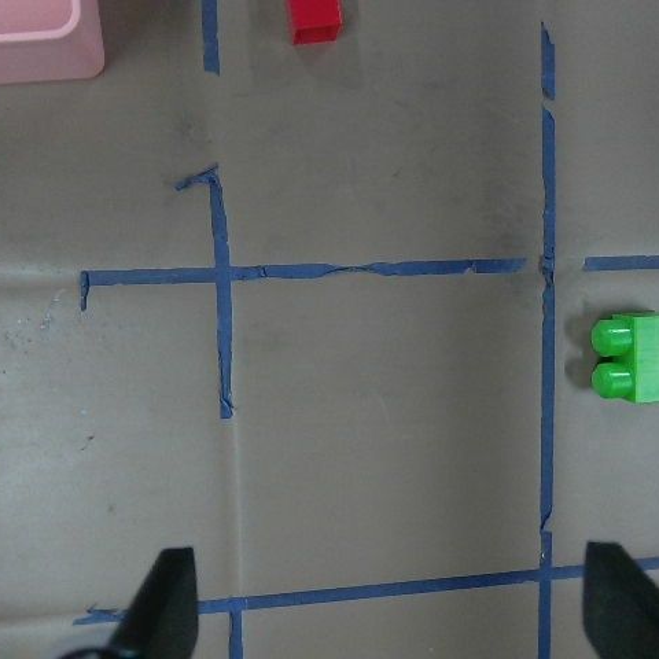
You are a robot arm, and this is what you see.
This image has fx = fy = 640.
Suppose a haze effect is added that grows stronger toward the top of the picture; which of the green block near [639, 357] or the red block near [316, 21] looks hazier?
A: the red block B: the green block
Answer: A
Reading the scene right to left like a line of text, which comes first, the green block near [639, 357] or the red block near [316, 21]?
A: the red block B: the green block
Answer: B
Measured horizontally, which is nearer the left border of the photo: the red block near [316, 21] or the green block near [639, 357]?
A: the red block B: the green block
Answer: A
